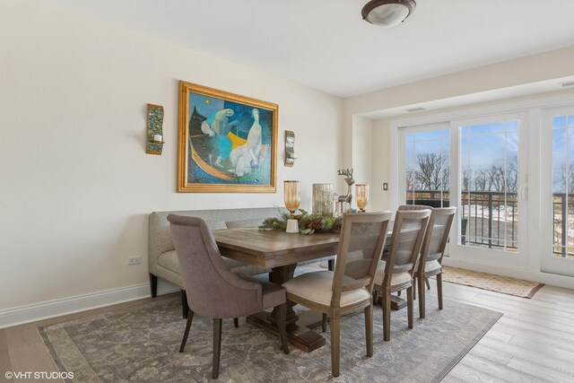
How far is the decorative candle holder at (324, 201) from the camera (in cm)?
276.0
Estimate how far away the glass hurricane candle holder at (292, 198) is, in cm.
245.1
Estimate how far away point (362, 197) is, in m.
2.719
